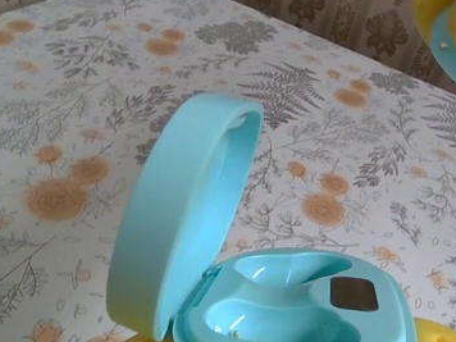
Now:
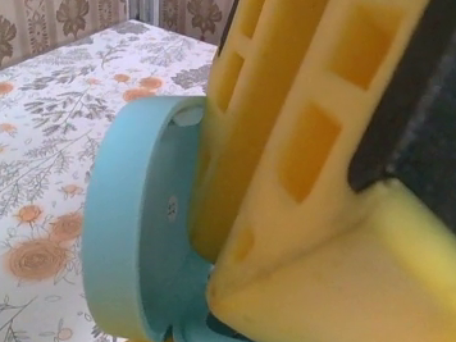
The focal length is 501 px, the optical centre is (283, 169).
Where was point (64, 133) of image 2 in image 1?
[85, 77]
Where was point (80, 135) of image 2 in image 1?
[101, 80]
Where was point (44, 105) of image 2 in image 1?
[65, 47]
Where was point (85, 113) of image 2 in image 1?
[106, 59]
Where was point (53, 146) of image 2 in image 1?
[74, 89]
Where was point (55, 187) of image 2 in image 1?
[75, 130]
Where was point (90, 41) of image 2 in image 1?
out of view
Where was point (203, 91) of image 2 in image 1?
[225, 48]
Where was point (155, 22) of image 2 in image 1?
out of view
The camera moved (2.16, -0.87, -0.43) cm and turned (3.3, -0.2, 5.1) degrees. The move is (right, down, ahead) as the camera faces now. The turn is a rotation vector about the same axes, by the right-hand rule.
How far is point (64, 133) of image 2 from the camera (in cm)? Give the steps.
Match in image 1: (85, 77)
Lens distortion: small
Corrected for the turn = (85, 77) rotated by (-3.3, 0.2, -5.1) degrees = (83, 124)
Shift in x = 83 - 64 = 19 px
Pixels from centre = 83 - 283 = -200 px
Depth = (focal length * move right - pixels from centre * move ahead) / shift = (501 * 2.16 - (-200) * (-0.43)) / 19 = (1082.16 - 86) / 19 = 996.16 / 19 = 52.4 cm
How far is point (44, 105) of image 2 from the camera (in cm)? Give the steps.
Match in image 1: (65, 47)
Lens distortion: small
Corrected for the turn = (65, 47) rotated by (-3.3, 0.2, -5.1) degrees = (61, 97)
Shift in x = 61 - 44 = 17 px
Pixels from centre = 61 - 283 = -222 px
Depth = (focal length * move right - pixels from centre * move ahead) / shift = (501 * 2.16 - (-222) * (-0.43)) / 17 = (1082.16 - 95.46) / 17 = 986.7 / 17 = 58.0 cm
